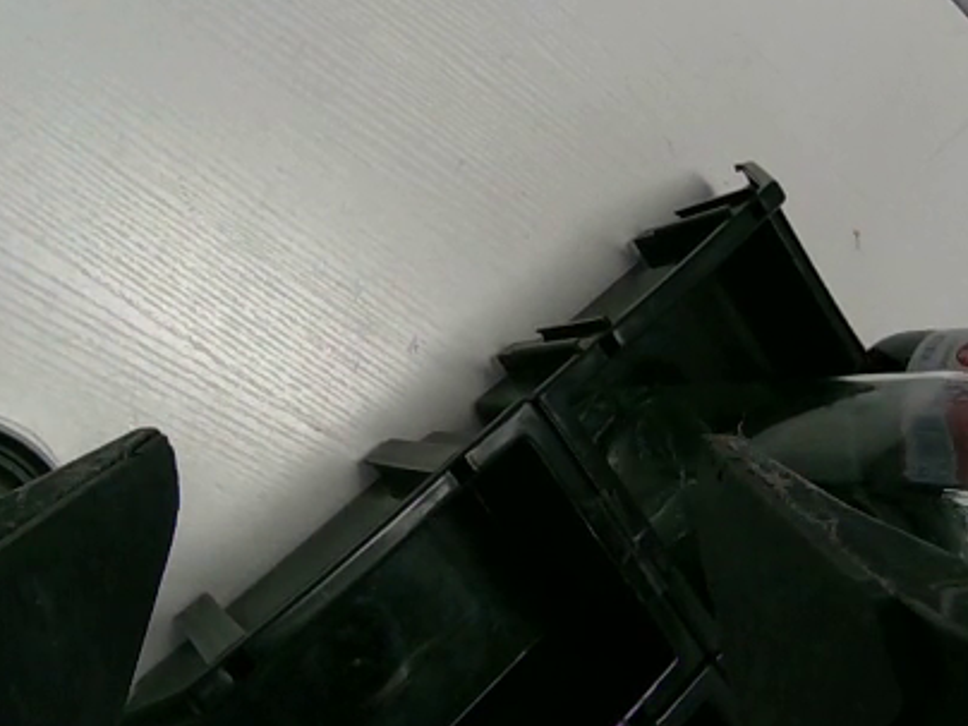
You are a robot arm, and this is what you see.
[request] Moving forward 100 mm along where it's aimed, does the hand stay short of the bottle near (950, 456)?
a: Yes
b: No
[reply] b: No
[request] In this wrist-cam shot, is the bottle near (950, 456) on the left or the right side of the fingers?
a: right
b: left
[reply] a: right
